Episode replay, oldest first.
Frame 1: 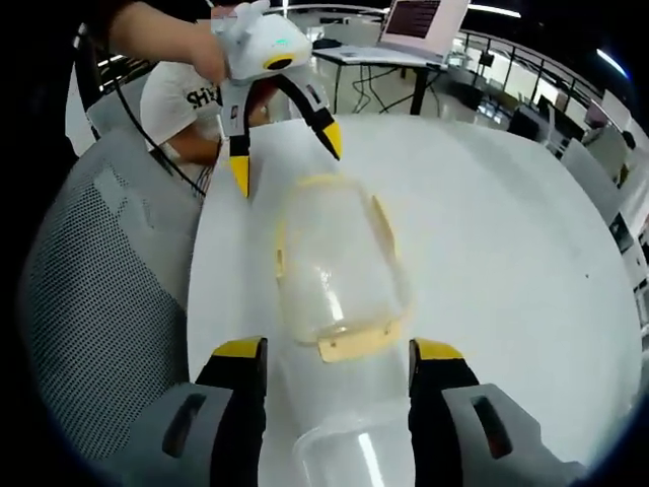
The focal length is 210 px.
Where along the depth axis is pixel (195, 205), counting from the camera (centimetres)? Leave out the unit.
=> 24.4
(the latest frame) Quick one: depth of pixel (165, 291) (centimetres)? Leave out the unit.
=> 17.6
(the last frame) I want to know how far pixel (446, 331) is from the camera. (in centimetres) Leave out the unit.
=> 15.9
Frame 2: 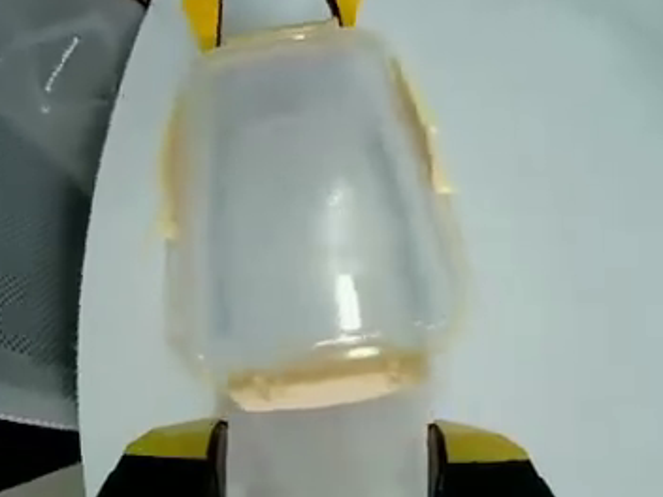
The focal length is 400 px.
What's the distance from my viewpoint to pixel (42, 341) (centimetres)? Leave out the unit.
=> 19.7
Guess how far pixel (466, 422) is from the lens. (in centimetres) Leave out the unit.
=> 17.3
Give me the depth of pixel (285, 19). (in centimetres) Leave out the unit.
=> 32.1
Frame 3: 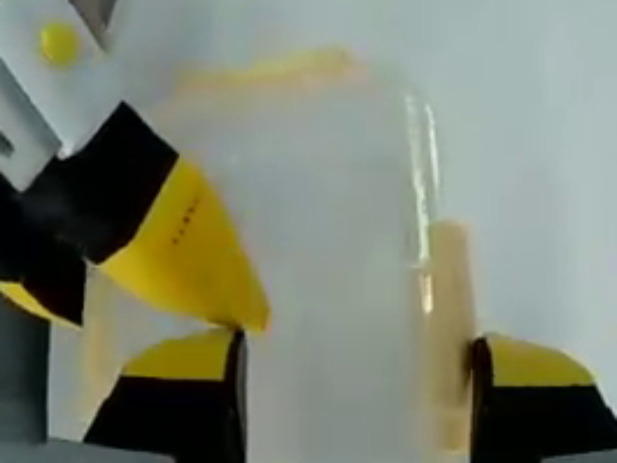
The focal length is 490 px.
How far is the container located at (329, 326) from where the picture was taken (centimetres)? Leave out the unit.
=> 20.6
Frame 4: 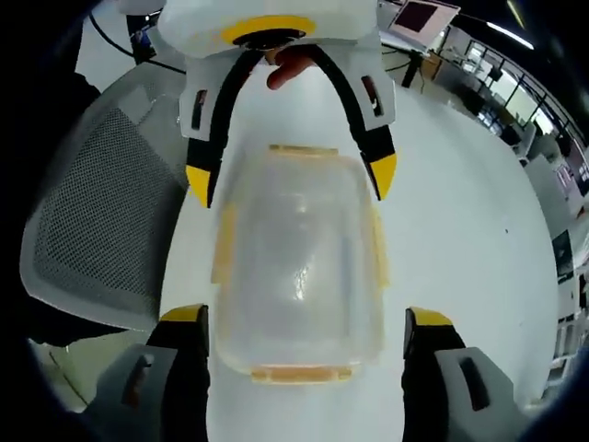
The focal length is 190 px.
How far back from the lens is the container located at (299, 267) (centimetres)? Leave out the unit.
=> 19.3
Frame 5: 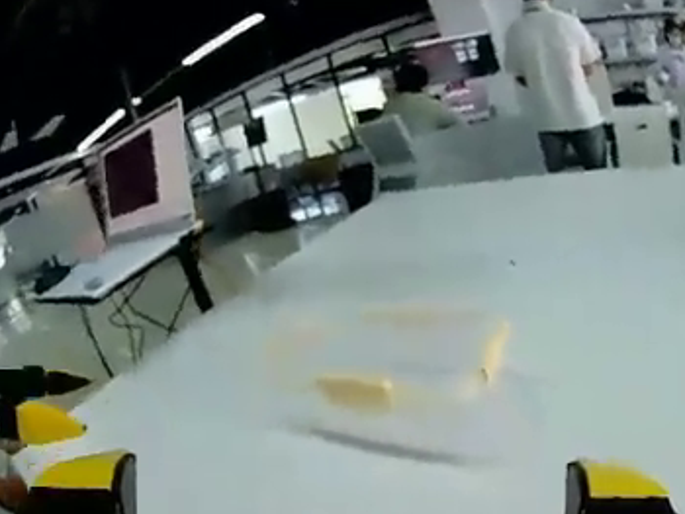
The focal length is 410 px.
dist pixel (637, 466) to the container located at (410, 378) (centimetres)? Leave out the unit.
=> 22.8
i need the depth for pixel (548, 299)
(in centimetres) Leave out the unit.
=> 44.0
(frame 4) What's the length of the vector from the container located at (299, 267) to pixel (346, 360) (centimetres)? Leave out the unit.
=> 10.8
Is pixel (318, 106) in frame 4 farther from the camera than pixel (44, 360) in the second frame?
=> Yes.
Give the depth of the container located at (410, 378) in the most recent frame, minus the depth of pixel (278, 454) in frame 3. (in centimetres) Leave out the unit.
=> 18.4
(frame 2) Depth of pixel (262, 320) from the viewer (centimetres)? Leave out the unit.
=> 19.3
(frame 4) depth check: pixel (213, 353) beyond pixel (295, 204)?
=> No.
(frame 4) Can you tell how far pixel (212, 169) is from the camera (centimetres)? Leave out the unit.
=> 12.2
